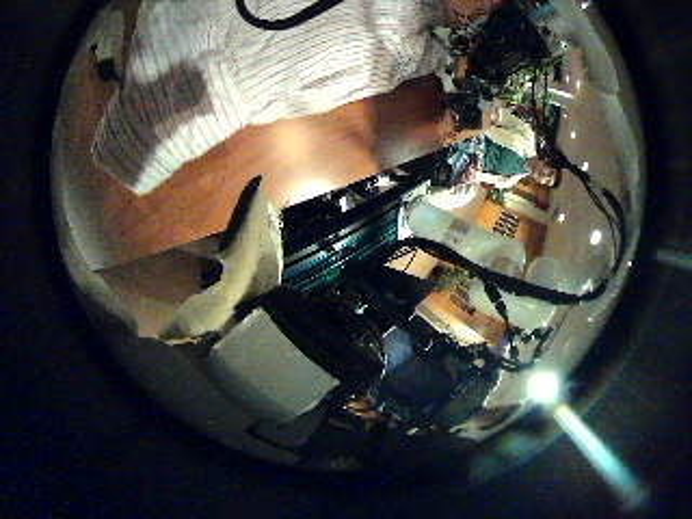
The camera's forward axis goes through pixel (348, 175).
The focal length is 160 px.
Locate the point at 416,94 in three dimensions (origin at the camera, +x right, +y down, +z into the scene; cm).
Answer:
(10.9, -13.0, 23.5)

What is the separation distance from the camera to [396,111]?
0.222 metres

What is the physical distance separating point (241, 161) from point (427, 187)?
1.468ft

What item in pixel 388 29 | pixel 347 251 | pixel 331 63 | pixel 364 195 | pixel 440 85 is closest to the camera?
pixel 331 63

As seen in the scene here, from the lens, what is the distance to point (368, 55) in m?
0.145

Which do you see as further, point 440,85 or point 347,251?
point 347,251

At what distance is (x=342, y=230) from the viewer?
0.315m

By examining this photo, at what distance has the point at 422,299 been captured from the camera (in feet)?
0.969

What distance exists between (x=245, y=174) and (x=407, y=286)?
1.459ft

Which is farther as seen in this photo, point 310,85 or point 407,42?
point 407,42

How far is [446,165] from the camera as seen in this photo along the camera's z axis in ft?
2.575

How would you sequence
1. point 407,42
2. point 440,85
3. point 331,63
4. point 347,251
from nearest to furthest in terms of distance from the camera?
point 331,63 < point 407,42 < point 440,85 < point 347,251

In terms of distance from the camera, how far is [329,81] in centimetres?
13.7

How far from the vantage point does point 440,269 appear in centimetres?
357.5

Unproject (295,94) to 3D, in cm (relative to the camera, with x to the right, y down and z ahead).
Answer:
(-4.5, -6.9, 12.6)

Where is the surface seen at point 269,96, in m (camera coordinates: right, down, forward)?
(-0.062, -0.062, 0.113)

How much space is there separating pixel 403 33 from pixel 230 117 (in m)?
0.225

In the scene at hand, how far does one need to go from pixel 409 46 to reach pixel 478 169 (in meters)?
1.019

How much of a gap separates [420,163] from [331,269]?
75.3 cm

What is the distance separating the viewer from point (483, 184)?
3.459ft

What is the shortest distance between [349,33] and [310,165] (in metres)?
0.141

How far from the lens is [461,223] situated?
32.8 centimetres

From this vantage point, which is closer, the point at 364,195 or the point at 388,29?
the point at 388,29
